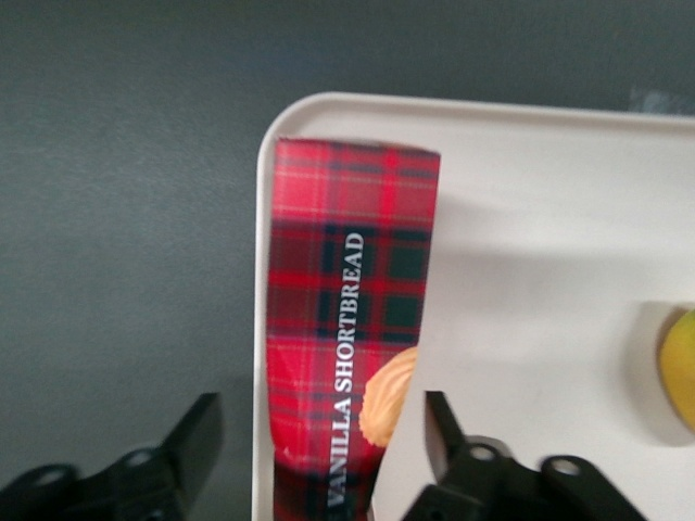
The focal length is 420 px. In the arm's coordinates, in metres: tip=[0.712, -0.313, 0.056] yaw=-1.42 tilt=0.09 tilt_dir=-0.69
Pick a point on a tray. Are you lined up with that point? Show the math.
Tray: at (543, 217)
Spot straight below the gripper: (319, 400)
Offset right in the picture ≈ 0.114 m
Offset up in the picture ≈ 0.070 m
Picture right, in the arm's axes = (cos(yaw), sin(yaw)) = (cos(-1.42), sin(-1.42)) = (0.150, -0.989)
Picture up, in the arm's axes = (-sin(yaw), cos(yaw)) = (0.989, 0.150)
Move = offset right × picture right + offset up × picture up = 0.114 × (0.150, -0.989) + 0.070 × (0.989, 0.150) = (0.086, -0.102) m
Goal = tip + move = (0.712, -0.313) + (0.086, -0.102) = (0.798, -0.415) m
Length of the move = √(0.086² + (-0.102)²) = 0.133 m
Lined up (within 0.02 m)? 0.133 ≥ 0.02, so no
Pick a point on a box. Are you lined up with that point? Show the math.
Box: at (348, 327)
Spot straight below the gripper: (319, 400)
Offset right in the picture ≈ 0.008 m
Offset up in the picture ≈ 0.043 m
Picture right, in the arm's axes = (cos(yaw), sin(yaw)) = (cos(-1.42), sin(-1.42)) = (0.150, -0.989)
Picture up, in the arm's axes = (-sin(yaw), cos(yaw)) = (0.989, 0.150)
Move = offset right × picture right + offset up × picture up = 0.008 × (0.150, -0.989) + 0.043 × (0.989, 0.150) = (0.044, -0.001) m
Goal = tip + move = (0.712, -0.313) + (0.044, -0.001) = (0.756, -0.314) m
Length of the move = √(0.044² + (-0.001)²) = 0.044 m
Lined up (within 0.02 m)? 0.044 ≥ 0.02, so no
